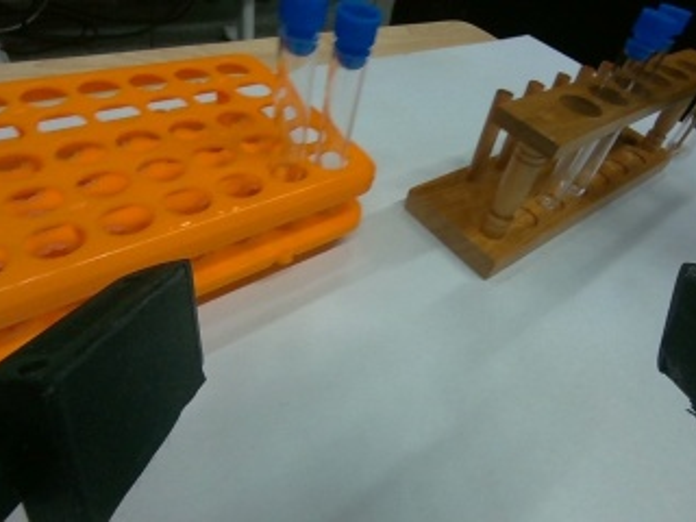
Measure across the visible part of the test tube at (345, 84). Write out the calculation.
Actual size ≈ 1.4 cm
Edges: (328, 80), (362, 89)
Apparent size = √((362 − 328)² + (89 − 80)²) = 35 px
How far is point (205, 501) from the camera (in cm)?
15.5
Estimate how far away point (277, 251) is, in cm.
21.1
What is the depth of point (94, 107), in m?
0.21
